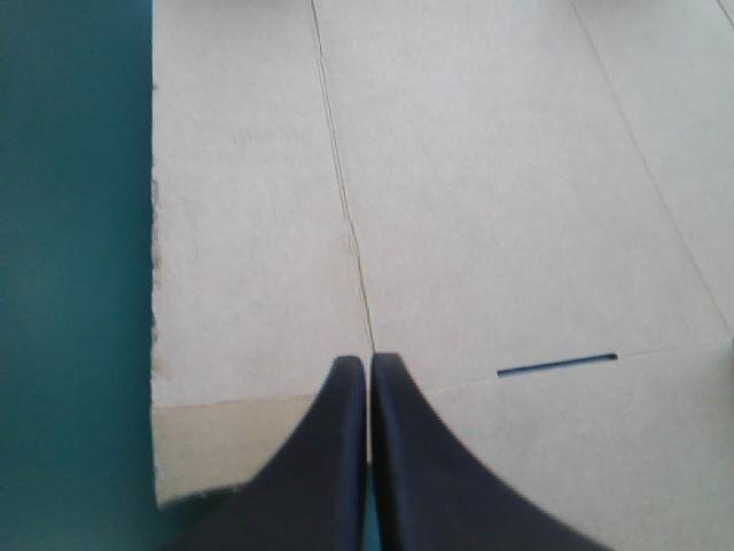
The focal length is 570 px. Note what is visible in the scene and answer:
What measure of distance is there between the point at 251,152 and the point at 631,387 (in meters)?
0.23

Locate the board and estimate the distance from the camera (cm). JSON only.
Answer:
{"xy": [493, 172], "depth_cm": 31.9}

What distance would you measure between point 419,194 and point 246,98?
11.9cm

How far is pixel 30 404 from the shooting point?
0.26 metres

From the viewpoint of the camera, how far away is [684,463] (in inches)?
10.03

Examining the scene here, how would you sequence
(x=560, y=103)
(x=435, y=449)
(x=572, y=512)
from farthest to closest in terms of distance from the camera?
(x=560, y=103) > (x=572, y=512) > (x=435, y=449)

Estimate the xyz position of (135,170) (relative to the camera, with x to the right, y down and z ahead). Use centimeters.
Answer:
(-12.5, -4.2, 31.3)

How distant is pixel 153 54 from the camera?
34.6 cm

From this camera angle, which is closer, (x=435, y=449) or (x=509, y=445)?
(x=435, y=449)

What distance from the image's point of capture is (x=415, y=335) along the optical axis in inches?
10.90

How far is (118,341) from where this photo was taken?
272 mm

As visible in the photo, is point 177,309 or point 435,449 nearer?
point 435,449

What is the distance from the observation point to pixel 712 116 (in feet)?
1.12

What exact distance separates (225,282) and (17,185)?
0.420ft

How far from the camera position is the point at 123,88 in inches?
13.27

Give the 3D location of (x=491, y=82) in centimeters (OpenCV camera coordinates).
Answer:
(7.9, -10.1, 34.8)

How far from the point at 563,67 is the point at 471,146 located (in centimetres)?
8.7

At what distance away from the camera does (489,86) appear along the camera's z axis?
34.7cm
